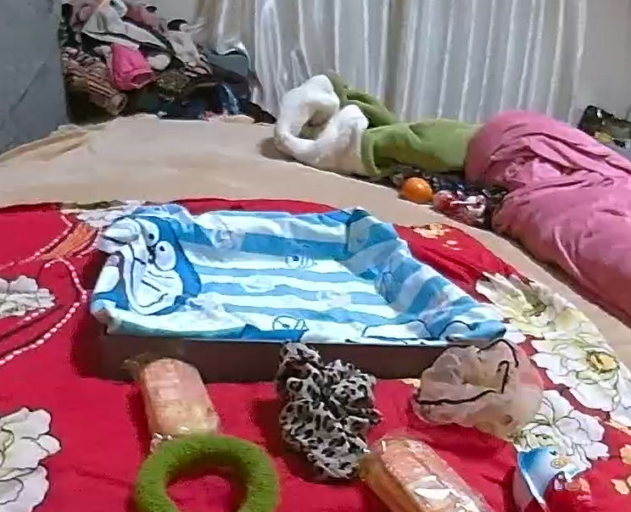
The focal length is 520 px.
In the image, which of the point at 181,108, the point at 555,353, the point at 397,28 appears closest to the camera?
the point at 555,353

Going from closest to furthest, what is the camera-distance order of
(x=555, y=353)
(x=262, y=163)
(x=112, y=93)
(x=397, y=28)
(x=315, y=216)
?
1. (x=555, y=353)
2. (x=315, y=216)
3. (x=262, y=163)
4. (x=112, y=93)
5. (x=397, y=28)

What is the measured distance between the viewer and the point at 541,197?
0.90m

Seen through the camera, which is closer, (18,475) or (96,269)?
(18,475)

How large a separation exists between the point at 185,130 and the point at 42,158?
53.7cm

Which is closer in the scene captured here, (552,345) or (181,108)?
(552,345)

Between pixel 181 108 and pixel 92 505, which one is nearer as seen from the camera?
pixel 92 505

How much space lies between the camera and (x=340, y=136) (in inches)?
48.32

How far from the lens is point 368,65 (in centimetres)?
272.4

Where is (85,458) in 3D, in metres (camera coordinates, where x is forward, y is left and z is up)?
(0.262, 0.131, -0.113)

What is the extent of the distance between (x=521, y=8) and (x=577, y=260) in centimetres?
262.8

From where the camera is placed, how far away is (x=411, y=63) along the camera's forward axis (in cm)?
276.9

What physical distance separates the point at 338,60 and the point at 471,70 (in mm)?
798

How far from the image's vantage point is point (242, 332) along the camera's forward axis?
0.39 meters

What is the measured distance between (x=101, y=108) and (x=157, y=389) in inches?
68.79

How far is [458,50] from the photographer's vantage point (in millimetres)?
2798

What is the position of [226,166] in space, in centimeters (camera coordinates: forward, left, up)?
(109.8, 18.0, 19.3)

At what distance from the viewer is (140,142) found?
127.9cm

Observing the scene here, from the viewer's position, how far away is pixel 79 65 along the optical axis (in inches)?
68.56

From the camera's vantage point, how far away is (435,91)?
2.87m

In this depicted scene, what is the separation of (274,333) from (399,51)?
2.68m

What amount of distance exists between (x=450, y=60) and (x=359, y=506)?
295.9 centimetres

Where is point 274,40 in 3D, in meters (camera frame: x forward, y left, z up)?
(2.627, 0.164, 1.157)
